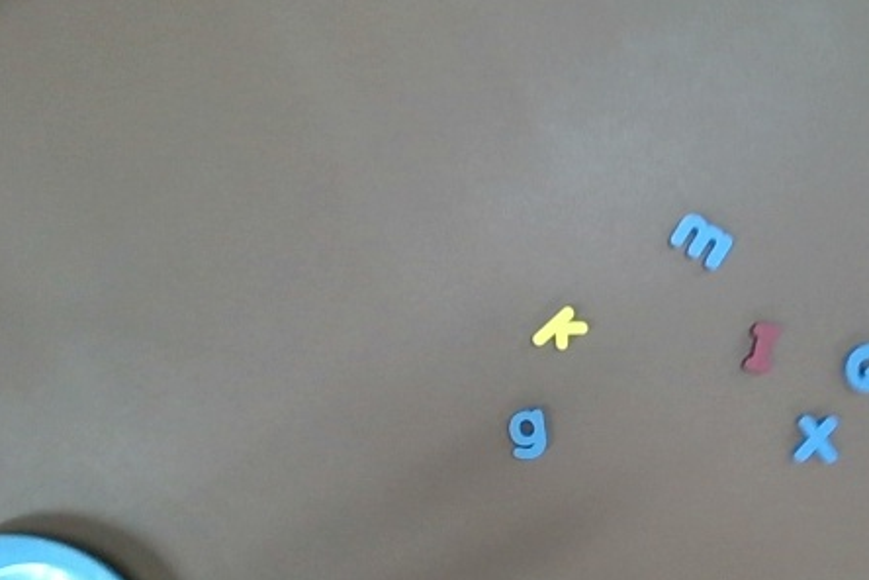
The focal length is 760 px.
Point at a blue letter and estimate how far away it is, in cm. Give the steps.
Location: (529, 434)
Endpoints: (528, 408), (528, 459)
Size in the image = 459 - 408 = 51 px
Physical size ≈ 3.5 cm
Distance from the camera = focal length × physical size / size in the image = 760 × 3.5 / 51 = 52.2 cm
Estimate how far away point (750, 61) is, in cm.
48.0
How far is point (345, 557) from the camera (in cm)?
52.6
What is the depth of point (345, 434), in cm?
51.4
